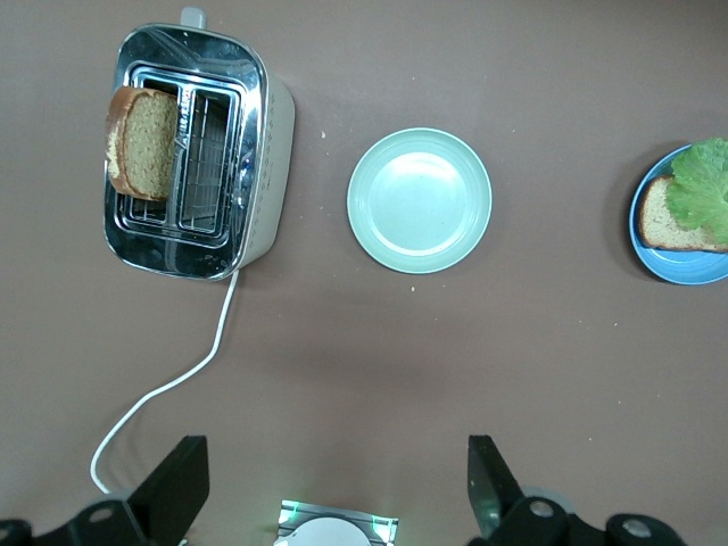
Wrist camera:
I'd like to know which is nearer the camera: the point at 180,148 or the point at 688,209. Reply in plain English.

It looks like the point at 180,148 is nearer.

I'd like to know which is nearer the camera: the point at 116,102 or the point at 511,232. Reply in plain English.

It looks like the point at 116,102 is nearer.

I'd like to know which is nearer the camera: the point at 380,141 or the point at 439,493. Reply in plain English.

It looks like the point at 380,141 is nearer.

